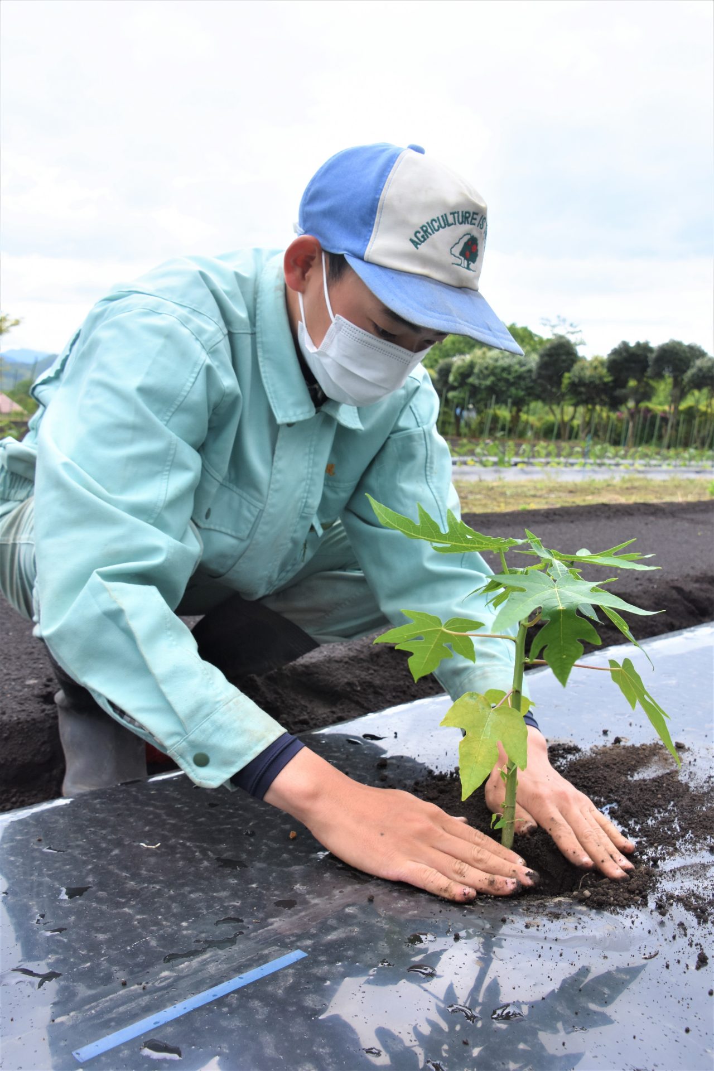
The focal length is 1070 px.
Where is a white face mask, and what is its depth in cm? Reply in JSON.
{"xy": [355, 359], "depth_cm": 105.0}
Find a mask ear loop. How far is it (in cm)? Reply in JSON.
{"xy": [326, 297], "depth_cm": 104.6}
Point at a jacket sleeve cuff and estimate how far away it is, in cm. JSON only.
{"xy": [226, 742], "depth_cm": 88.8}
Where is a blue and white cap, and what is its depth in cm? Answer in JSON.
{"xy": [407, 237], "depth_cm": 97.0}
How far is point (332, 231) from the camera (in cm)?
100.1
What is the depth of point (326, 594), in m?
1.352
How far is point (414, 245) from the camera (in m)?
0.972
